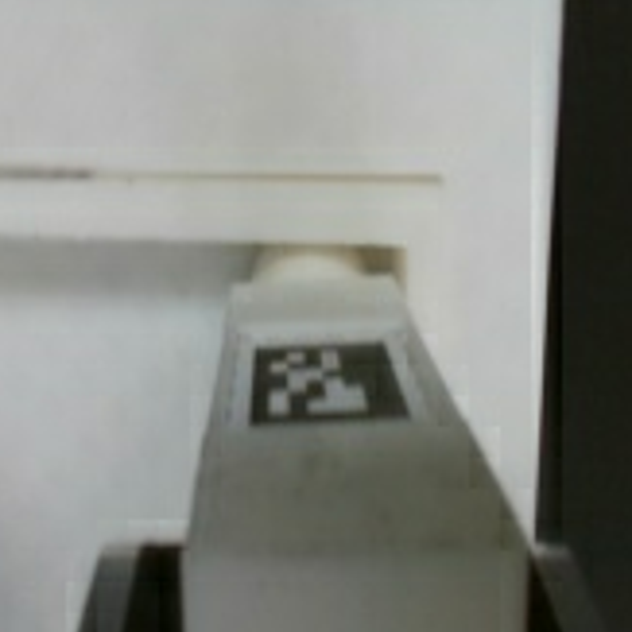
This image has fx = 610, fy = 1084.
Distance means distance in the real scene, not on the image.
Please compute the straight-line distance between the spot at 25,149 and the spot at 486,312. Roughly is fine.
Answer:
The distance separating the spot at 25,149 and the spot at 486,312 is roughly 91 mm.
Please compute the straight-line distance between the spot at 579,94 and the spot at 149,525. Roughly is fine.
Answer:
The distance separating the spot at 579,94 and the spot at 149,525 is roughly 119 mm.
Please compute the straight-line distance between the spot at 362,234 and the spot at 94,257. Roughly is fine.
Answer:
The distance separating the spot at 362,234 and the spot at 94,257 is roughly 68 mm.
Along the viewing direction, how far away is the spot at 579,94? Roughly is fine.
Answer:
The distance between the lens and the spot at 579,94 is 141 mm.
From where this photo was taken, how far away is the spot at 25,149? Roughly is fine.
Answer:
The estimated depth of the spot at 25,149 from the camera is 116 mm.
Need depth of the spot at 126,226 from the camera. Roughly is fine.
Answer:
Relative to the camera, the spot at 126,226 sits at a depth of 118 mm.
